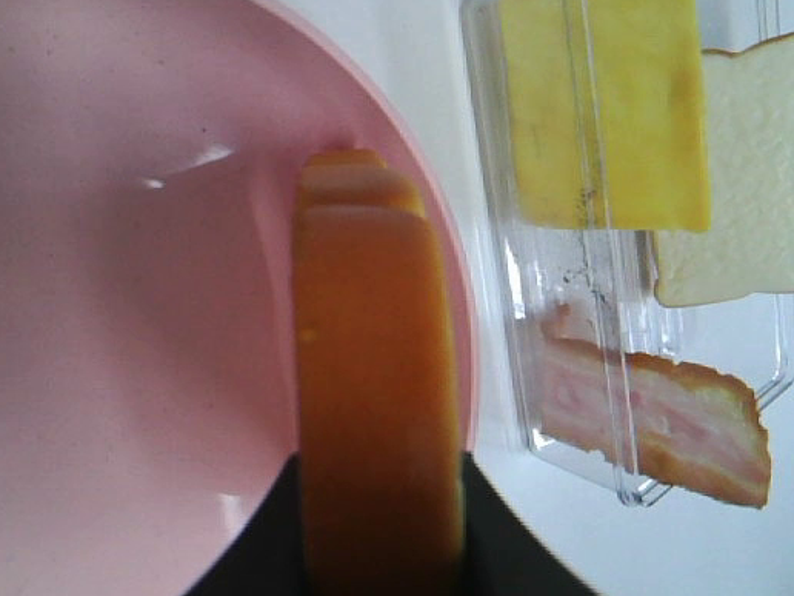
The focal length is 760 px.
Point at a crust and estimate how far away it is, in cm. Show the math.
Position in the image: (373, 435)
Opposite edges: (300, 433), (458, 426)
Apparent span = sqrt((458 - 300)^2 + (433 - 426)^2) = 158 px
Actual span ≈ 1.7 cm
Distance from the camera = focal length * actual span / apparent span = 760 * 1.7 / 158 = 8.2 cm
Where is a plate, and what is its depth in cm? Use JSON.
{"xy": [70, 358], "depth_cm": 18.0}
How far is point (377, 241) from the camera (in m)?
0.085
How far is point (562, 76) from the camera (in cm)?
23.8
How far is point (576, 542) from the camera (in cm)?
33.4
